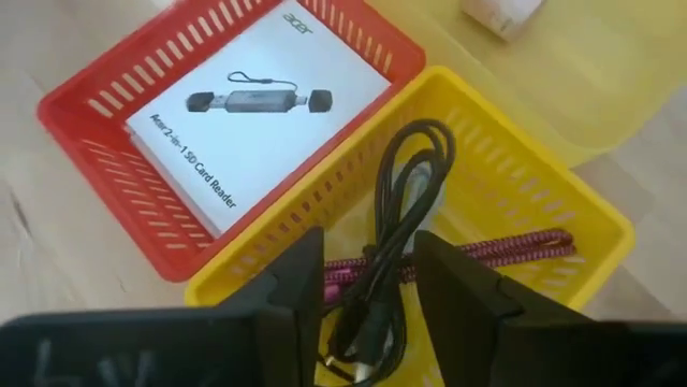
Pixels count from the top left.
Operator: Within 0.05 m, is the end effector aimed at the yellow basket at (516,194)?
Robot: nope
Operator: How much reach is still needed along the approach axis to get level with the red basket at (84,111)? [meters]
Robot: 0.084 m or so.
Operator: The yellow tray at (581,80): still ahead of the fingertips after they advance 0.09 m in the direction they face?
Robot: yep
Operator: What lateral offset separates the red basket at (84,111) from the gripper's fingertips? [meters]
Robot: Estimate: 0.142 m to the left.
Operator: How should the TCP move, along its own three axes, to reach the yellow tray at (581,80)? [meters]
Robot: The gripper should go 0.147 m to the right, 0.045 m up and 0.146 m forward.
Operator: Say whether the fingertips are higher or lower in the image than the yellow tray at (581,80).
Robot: The fingertips are lower in the image.
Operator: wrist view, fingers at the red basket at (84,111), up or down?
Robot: Up, toward the red basket at (84,111).
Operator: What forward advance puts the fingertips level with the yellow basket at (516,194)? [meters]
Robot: Around 0.075 m to go.
